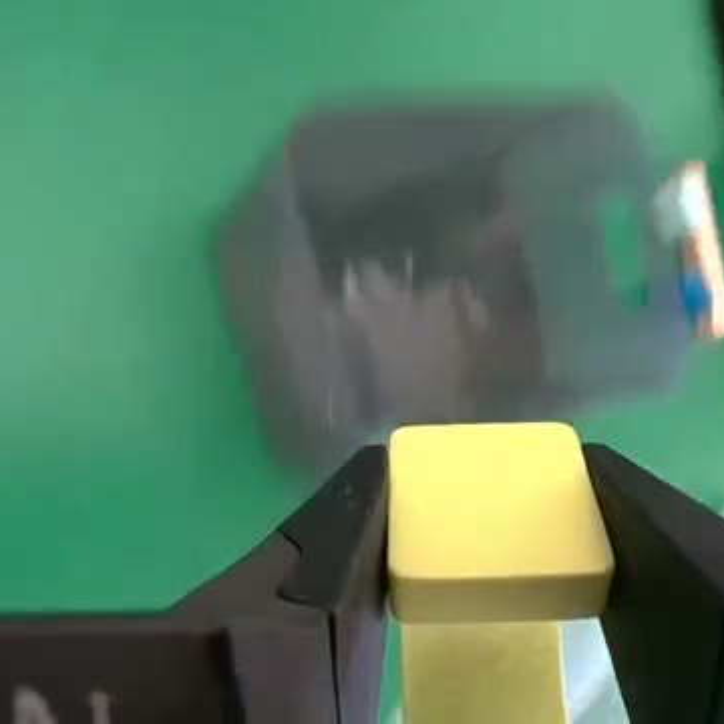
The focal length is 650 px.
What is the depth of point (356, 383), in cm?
29.8
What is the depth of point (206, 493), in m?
0.250
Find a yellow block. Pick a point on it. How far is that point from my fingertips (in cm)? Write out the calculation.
Where the fingertips would meet: pixel (478, 482), depth ≈ 11.0 cm
Yellow block: pixel (499, 554), depth ≈ 9.0 cm
Ahead = object depth − fingertip depth = 9.0 − 11.0 = -2.0 cm
Right of the fingertips ≈ 0.1 cm
Down from the fingertips ≈ 0.6 cm
Total distance = √(ahead² + right² + down²) = √((-2.0)² + 0.1² + 0.6²) = 2.1 cm
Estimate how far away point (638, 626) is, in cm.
7.9
